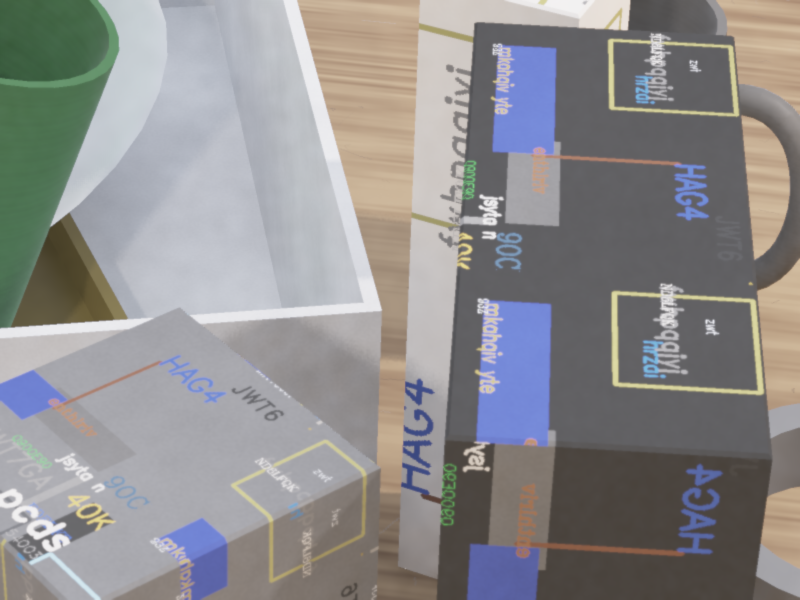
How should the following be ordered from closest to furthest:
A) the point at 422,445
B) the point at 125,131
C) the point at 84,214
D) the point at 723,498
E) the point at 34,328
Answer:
the point at 723,498 < the point at 34,328 < the point at 422,445 < the point at 125,131 < the point at 84,214

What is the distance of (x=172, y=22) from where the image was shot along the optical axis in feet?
3.430

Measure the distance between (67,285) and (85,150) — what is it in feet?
0.155

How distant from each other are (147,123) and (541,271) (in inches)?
18.06

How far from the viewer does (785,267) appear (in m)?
0.856

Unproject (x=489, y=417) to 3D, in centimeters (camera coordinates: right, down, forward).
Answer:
(1.7, 2.2, 50.5)

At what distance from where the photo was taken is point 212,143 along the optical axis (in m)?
0.973

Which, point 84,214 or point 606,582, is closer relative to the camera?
point 606,582

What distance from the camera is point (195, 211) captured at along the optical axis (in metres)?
0.936

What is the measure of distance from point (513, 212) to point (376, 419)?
15.8 centimetres

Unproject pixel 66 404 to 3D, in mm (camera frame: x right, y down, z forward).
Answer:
(-65, 20, 521)

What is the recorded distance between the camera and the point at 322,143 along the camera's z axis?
0.755 m

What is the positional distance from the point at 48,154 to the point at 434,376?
124 mm

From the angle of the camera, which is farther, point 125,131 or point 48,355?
point 125,131

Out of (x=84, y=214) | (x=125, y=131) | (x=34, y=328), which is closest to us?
(x=34, y=328)

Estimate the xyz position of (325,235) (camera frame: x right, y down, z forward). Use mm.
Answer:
(-21, -18, 761)

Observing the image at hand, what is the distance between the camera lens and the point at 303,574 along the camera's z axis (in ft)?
1.671

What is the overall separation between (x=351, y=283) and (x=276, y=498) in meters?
0.218

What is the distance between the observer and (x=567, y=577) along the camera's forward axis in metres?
0.518

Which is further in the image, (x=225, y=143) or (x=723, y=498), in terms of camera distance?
(x=225, y=143)

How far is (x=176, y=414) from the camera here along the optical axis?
520 millimetres

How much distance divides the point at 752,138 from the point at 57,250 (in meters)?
0.266

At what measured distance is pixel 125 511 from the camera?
49.5 centimetres
